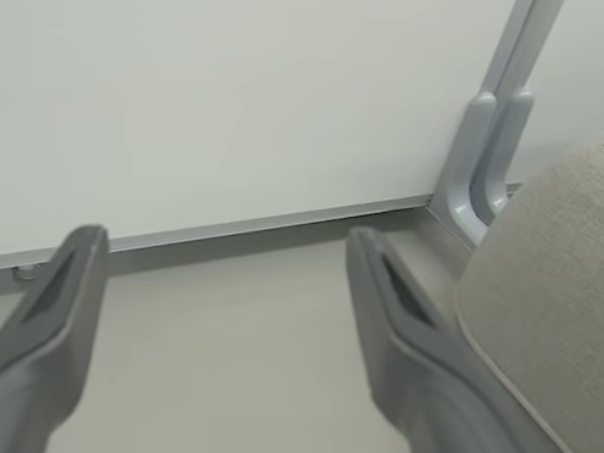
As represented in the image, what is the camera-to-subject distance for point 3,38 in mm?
460

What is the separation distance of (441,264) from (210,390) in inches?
15.55

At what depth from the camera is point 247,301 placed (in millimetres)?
733

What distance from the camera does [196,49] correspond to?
1.819ft

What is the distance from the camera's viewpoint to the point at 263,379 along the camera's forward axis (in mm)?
649

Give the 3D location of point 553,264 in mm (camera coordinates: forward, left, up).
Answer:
(514, -202, -31)

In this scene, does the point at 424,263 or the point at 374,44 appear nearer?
the point at 374,44

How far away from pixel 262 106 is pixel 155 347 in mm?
290

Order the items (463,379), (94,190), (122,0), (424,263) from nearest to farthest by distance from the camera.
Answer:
(463,379)
(122,0)
(94,190)
(424,263)

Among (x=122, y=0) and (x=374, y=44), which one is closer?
(x=122, y=0)

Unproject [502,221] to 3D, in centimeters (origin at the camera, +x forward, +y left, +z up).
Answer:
(57.6, -18.2, 0.6)

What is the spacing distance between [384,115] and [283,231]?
0.740 feet

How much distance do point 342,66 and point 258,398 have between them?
367 millimetres

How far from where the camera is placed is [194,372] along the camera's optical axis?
0.63 m

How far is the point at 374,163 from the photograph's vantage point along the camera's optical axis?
77.4 centimetres

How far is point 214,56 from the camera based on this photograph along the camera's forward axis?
1.866 ft

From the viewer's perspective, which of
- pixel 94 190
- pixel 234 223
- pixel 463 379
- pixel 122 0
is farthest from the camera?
pixel 234 223

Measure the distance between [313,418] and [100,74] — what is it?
40.4 cm

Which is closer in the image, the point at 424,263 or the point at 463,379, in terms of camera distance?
the point at 463,379

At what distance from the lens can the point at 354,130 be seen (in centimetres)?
72.3

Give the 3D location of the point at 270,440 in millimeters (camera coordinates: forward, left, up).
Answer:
(593, 31, -212)

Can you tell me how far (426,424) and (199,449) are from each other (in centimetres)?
53.6

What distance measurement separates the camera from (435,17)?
0.67m
